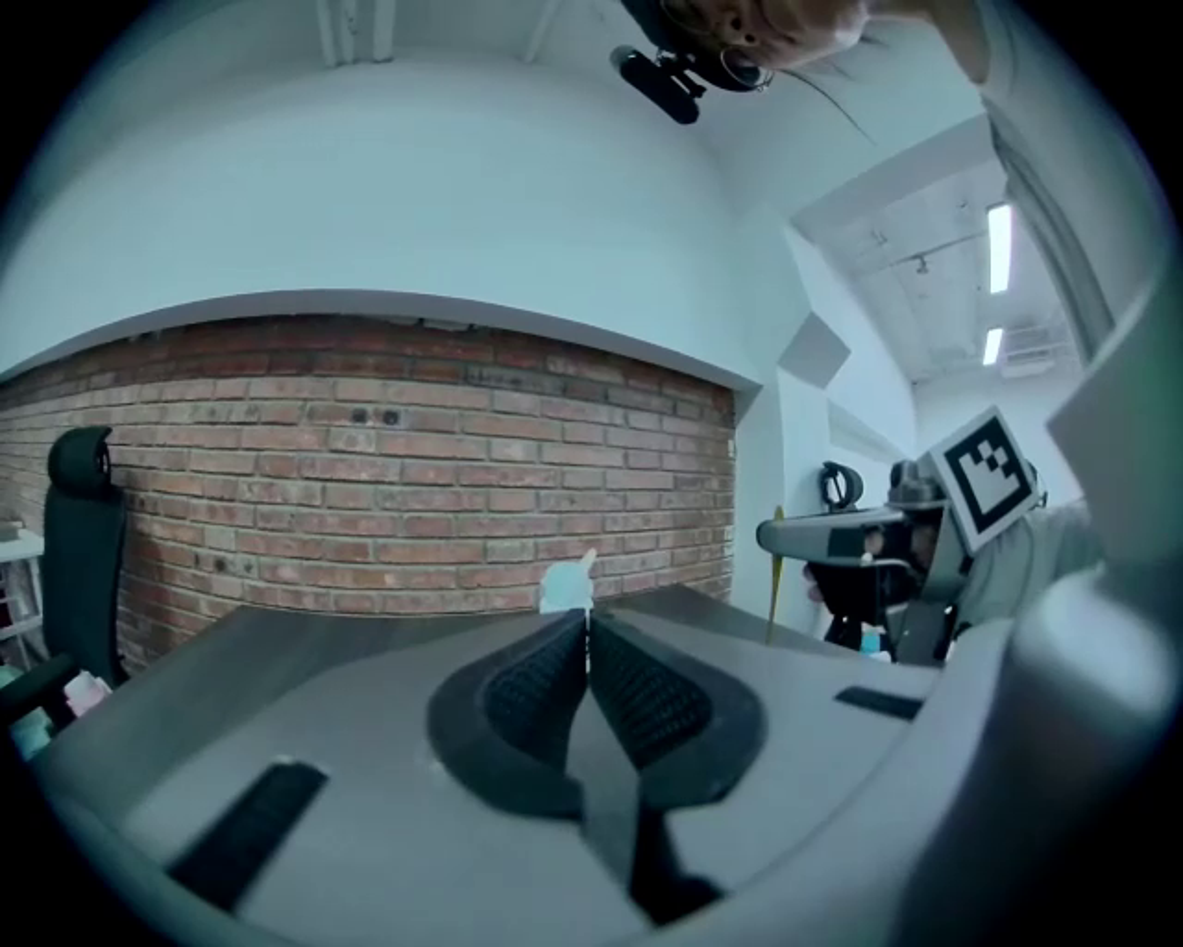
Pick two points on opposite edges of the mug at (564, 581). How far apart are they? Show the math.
True size ≈ 7.6 cm
Endpoints: (542, 580), (592, 584)
Size in the image = √((592 − 542)² + (584 − 580)²) = 50 px
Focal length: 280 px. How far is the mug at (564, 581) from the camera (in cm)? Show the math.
Distance = focal length × true size ÷ size in the image = 280 × 7.6 ÷ 50 = 42.6 cm
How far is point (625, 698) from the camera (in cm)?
7.7
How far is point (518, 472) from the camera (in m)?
0.634
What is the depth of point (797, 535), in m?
0.160
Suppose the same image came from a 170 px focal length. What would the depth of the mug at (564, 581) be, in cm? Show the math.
Distance = focal length × true size ÷ size in the image = 170 × 7.6 ÷ 50 = 25.8 cm
